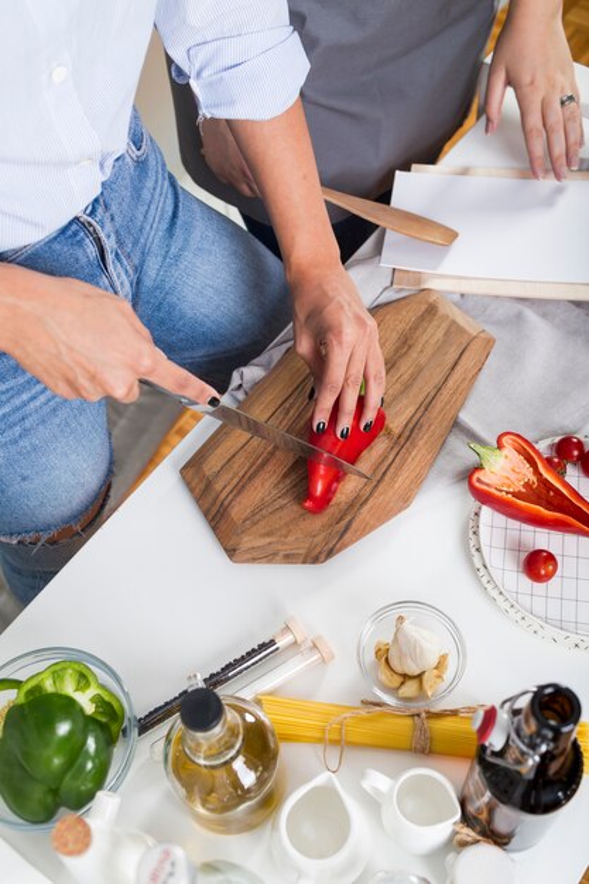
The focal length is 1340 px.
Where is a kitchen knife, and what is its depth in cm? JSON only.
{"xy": [262, 429], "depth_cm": 120.1}
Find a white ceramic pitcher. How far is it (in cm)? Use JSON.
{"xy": [415, 807], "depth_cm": 102.6}
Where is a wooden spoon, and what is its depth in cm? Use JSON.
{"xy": [393, 218], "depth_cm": 134.8}
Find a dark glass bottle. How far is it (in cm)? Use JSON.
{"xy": [523, 766], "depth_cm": 92.3}
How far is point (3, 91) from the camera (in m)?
1.101
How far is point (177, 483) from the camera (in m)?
1.265
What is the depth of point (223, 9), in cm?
126.4
